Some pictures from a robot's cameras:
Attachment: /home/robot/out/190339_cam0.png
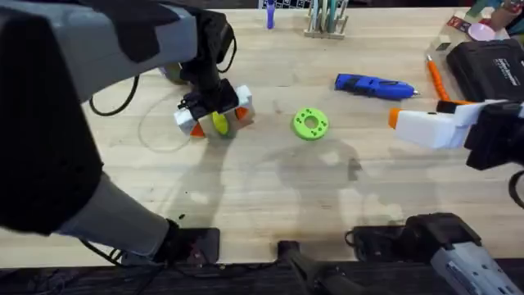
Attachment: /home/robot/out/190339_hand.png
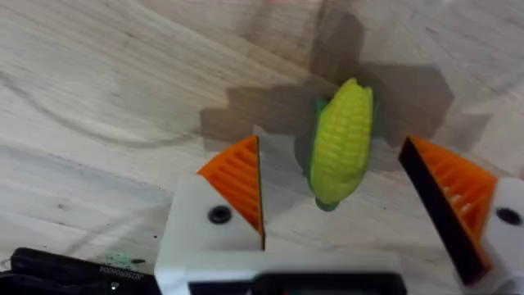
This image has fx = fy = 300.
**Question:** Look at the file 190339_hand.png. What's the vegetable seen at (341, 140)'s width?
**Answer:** about 1.3 inches

